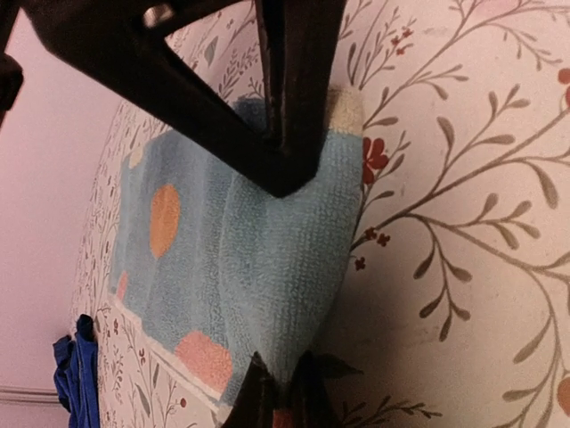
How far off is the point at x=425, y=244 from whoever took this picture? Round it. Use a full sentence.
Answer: The distance between the lens and the point at x=425, y=244 is 3 in.
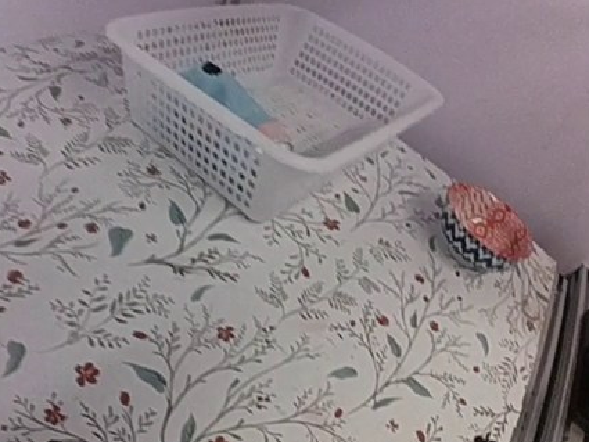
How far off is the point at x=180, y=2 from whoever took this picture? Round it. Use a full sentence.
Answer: The distance between the lens and the point at x=180, y=2 is 28 in.
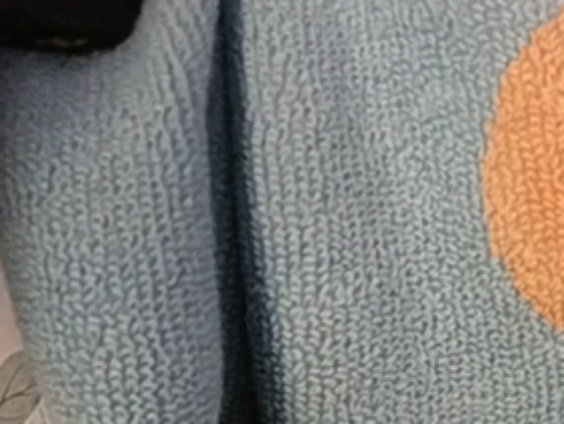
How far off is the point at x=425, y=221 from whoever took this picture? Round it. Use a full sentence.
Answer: The distance between the lens and the point at x=425, y=221 is 4 in.
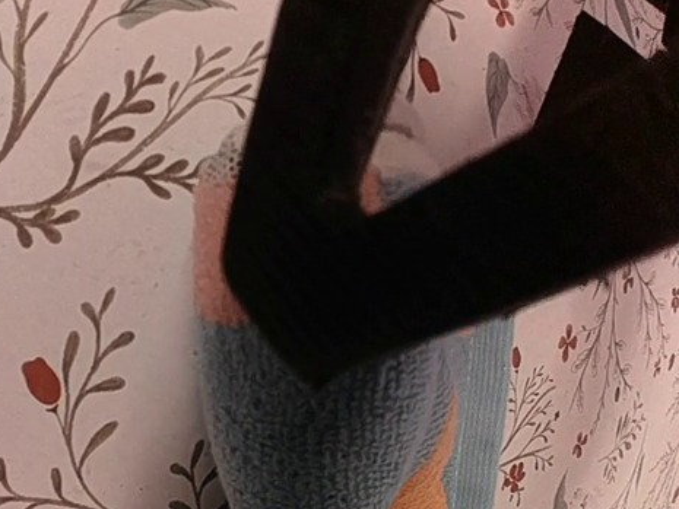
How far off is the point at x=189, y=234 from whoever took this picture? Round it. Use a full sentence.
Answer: The distance between the lens and the point at x=189, y=234 is 4 in.
